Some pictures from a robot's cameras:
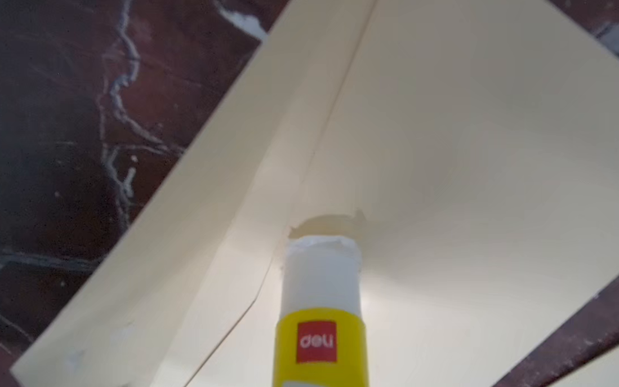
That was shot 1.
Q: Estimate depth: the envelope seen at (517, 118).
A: 10.0 cm
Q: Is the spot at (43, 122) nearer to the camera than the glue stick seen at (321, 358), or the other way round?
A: The glue stick seen at (321, 358)
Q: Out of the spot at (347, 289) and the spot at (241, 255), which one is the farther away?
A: The spot at (241, 255)
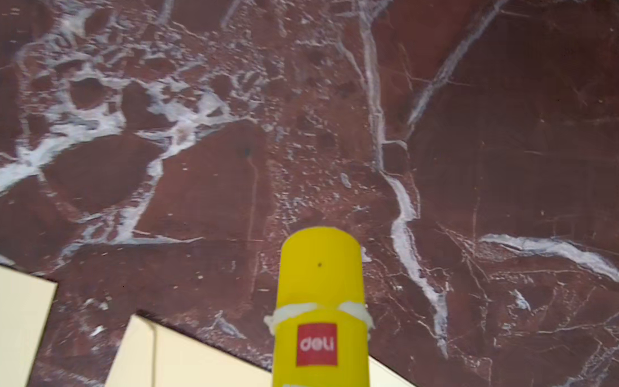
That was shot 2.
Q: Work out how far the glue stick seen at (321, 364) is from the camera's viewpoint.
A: 8.5 cm
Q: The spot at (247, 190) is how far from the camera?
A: 25.1 cm
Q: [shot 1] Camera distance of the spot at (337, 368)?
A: 8.6 cm
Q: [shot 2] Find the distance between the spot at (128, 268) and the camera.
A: 24.4 cm
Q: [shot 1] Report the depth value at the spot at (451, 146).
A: 10.4 cm
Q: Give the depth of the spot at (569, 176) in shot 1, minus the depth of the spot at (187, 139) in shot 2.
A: -15.1 cm
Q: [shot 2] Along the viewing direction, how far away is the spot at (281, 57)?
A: 26.3 cm
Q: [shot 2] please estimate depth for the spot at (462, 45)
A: 26.3 cm
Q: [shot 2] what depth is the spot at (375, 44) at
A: 26.4 cm
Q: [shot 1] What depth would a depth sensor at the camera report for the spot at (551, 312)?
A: 12.2 cm
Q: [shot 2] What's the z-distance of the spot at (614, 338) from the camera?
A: 23.6 cm
